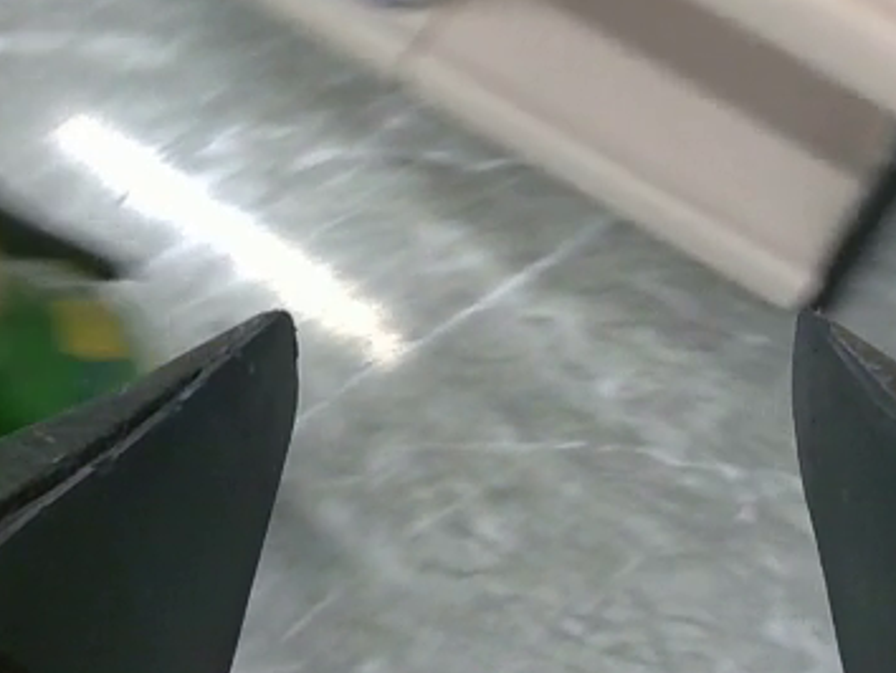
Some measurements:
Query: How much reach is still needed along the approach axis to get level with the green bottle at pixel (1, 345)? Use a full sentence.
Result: The green bottle at pixel (1, 345) lies ahead of the gripper tips, along the gripper axis, by 0.036 m.
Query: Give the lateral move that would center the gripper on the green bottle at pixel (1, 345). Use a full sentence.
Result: Relative to the jaws, the side-to-side position of the green bottle at pixel (1, 345) is 0.122 m left.
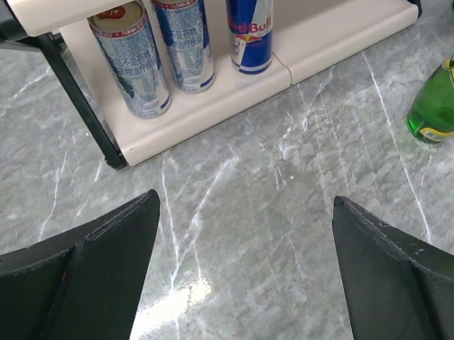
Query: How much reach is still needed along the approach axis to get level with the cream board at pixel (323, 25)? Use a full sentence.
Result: The cream board at pixel (323, 25) lies ahead of the gripper tips, along the gripper axis, by 0.382 m.
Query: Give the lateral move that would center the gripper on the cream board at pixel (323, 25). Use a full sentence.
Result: Relative to the jaws, the side-to-side position of the cream board at pixel (323, 25) is 0.092 m right.
